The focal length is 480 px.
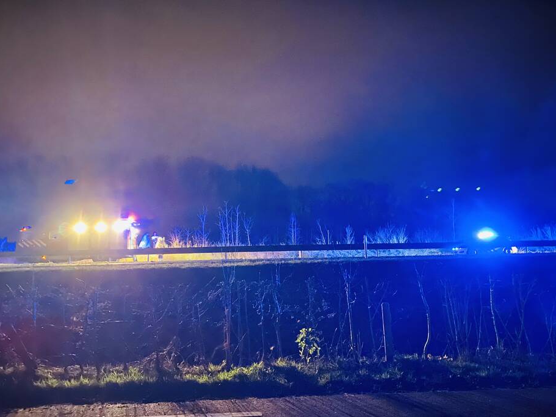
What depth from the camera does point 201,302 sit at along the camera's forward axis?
11.1 m

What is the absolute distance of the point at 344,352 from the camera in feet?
36.6

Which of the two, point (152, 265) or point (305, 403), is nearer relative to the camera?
point (305, 403)

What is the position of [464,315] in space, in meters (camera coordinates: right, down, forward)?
(4.64, 2.68, 11.90)

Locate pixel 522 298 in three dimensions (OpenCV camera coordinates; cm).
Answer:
(632, 234, 1237)

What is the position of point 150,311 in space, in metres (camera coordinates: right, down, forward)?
(-2.92, 2.36, 10.96)

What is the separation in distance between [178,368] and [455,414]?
576cm

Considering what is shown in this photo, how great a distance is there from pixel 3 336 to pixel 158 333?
3335mm

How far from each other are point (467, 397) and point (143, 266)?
7543 mm

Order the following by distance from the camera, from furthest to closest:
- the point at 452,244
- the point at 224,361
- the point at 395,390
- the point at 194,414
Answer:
1. the point at 452,244
2. the point at 224,361
3. the point at 395,390
4. the point at 194,414

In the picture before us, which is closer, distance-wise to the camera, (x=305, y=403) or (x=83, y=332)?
(x=305, y=403)

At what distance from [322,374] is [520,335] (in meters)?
5.55

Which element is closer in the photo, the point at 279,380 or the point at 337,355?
the point at 279,380

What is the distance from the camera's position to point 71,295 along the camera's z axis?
10919 millimetres

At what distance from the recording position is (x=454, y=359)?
11.0 m

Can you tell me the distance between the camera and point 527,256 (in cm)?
1299

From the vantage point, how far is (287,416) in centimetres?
714

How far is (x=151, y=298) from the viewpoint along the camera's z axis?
11044mm

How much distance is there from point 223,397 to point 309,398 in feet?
4.82

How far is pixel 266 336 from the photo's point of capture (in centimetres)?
1116

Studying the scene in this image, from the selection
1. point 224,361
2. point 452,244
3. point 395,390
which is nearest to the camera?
point 395,390

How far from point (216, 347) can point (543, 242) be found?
10.4 m

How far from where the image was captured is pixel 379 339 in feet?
37.7
